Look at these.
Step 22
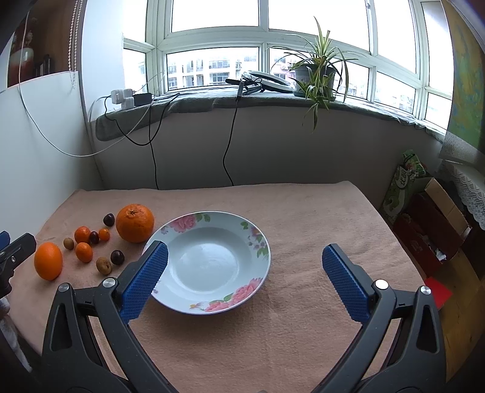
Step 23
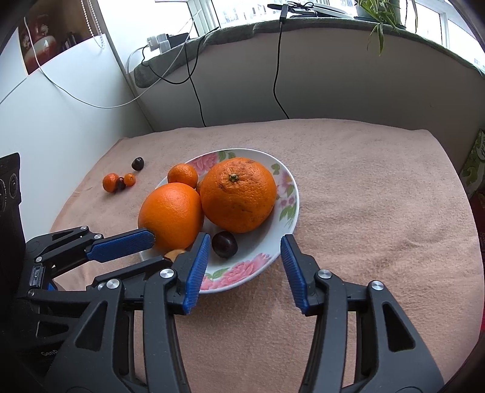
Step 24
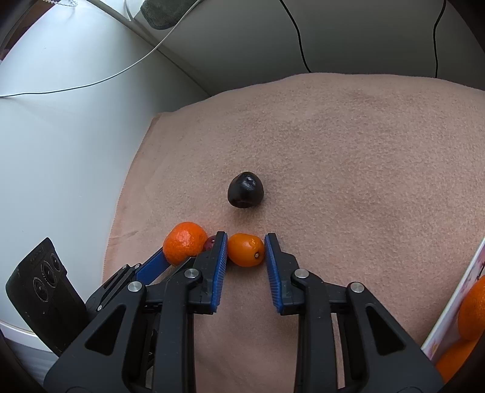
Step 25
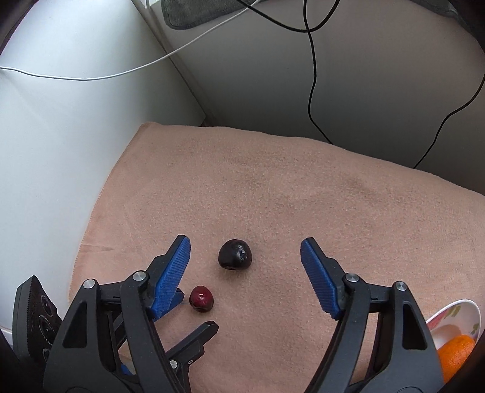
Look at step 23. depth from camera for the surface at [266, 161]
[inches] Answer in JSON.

{"estimate_in": 8.4}

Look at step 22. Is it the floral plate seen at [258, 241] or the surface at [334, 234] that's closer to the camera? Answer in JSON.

{"estimate": "floral plate seen at [258, 241]"}

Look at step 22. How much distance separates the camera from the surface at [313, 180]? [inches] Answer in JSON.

{"estimate_in": 23.5}

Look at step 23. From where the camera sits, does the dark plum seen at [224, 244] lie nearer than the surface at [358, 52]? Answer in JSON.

{"estimate": true}

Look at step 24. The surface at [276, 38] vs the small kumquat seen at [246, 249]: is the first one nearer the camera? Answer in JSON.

{"estimate": false}

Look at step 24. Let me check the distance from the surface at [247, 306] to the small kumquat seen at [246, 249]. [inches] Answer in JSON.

{"estimate_in": 1.8}

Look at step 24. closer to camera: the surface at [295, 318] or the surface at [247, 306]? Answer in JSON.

{"estimate": "surface at [295, 318]"}

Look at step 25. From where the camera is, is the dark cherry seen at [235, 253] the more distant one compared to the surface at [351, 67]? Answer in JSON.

{"estimate": false}

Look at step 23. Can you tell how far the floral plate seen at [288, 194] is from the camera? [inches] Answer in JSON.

{"estimate_in": 6.9}

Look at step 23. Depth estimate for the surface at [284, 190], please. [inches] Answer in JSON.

{"estimate_in": 7.1}

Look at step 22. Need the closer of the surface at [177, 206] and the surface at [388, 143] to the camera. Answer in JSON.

{"estimate": "surface at [177, 206]"}

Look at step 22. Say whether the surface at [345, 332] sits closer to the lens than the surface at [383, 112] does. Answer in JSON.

{"estimate": true}

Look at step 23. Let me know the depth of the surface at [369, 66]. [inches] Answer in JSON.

{"estimate_in": 10.7}

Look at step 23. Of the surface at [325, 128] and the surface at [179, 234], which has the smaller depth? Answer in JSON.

{"estimate": "surface at [179, 234]"}

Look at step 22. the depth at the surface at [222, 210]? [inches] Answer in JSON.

{"estimate_in": 14.4}

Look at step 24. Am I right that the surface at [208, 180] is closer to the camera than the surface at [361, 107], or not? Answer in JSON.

{"estimate": false}

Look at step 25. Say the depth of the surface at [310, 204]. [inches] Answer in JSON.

{"estimate_in": 6.1}

